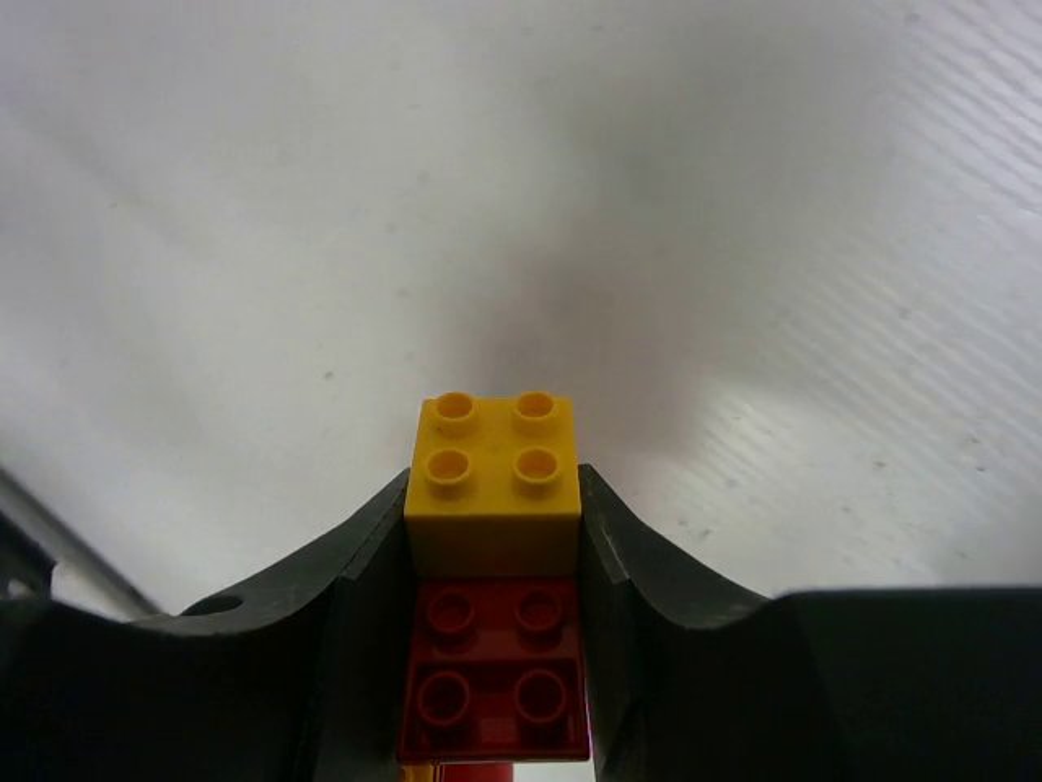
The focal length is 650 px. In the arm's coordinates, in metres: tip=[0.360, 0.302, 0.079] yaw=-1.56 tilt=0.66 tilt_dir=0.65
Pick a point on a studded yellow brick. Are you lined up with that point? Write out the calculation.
Studded yellow brick: pixel (492, 473)
Going straight down, the gripper lands at: (574, 409)
Gap right in the picture ≈ 0.008 m, after correcting for the viewing angle (in raw pixels, the point is left of the landing spot)
Gap up in the picture ≈ 0.012 m, after correcting for the viewing angle (in raw pixels, the point is below the landing spot)
Picture right, in the arm's axes = (cos(yaw), sin(yaw)) = (cos(-1.56), sin(-1.56)) = (0.011, -1.000)
Picture up, in the arm's axes = (-sin(yaw), cos(yaw)) = (1.000, 0.011)
Move = gap right × picture right + gap up × picture up = 0.008 × (0.011, -1.000) + 0.012 × (1.000, 0.011) = (0.012, -0.008) m
Goal = tip + move = (0.360, 0.302) + (0.012, -0.008) = (0.372, 0.294) m
Length of the move = √(0.012² + (-0.008)²) = 0.014 m
Lined up (within 0.02 m)? 0.014 < 0.02, so yes
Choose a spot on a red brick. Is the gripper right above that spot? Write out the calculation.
Red brick: pixel (492, 672)
Going straight down, the gripper lands at: (574, 409)
Gap right in the picture ≈ 0.017 m, after correcting for the viewing angle (in raw pixels, the point is left of the landing spot)
Gap up in the picture ≈ -0.018 m
Picture right, in the arm's axes = (cos(yaw), sin(yaw)) = (cos(-1.56), sin(-1.56)) = (0.011, -1.000)
Picture up, in the arm's axes = (-sin(yaw), cos(yaw)) = (1.000, 0.011)
Move = gap right × picture right + gap up × picture up = 0.017 × (0.011, -1.000) + (-0.018) × (1.000, 0.011) = (-0.018, -0.017) m
Goal = tip + move = (0.360, 0.302) + (-0.018, -0.017) = (0.342, 0.285) m
Length of the move = √((-0.018)² + (-0.017)²) = 0.025 m
Lined up (within 0.02 m)? 0.025 ≥ 0.02, so no
